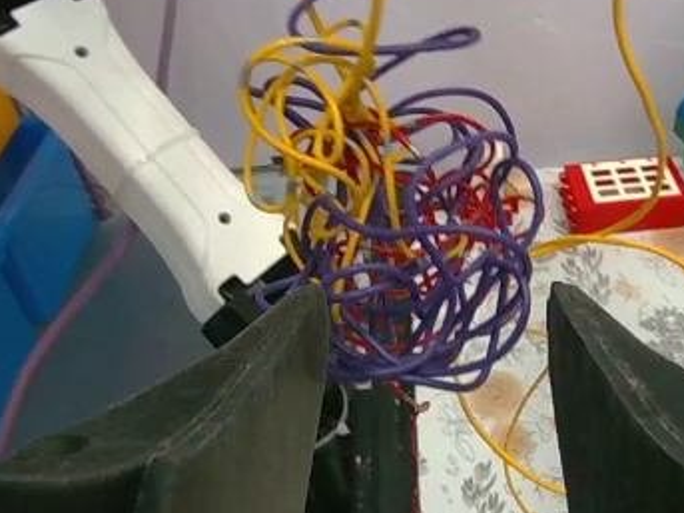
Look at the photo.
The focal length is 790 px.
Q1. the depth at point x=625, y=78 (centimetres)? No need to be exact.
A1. It's 72 centimetres away.

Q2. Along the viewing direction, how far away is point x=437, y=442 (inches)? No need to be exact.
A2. Maybe 21 inches.

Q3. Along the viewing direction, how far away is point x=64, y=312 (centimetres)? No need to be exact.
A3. Point x=64, y=312 sits about 67 centimetres away.

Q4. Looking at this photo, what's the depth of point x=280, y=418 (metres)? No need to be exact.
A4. I'd say 0.11 metres.

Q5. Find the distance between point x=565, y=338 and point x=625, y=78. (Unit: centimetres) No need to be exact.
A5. About 66 centimetres apart.

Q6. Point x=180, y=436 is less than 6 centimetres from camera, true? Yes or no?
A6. no

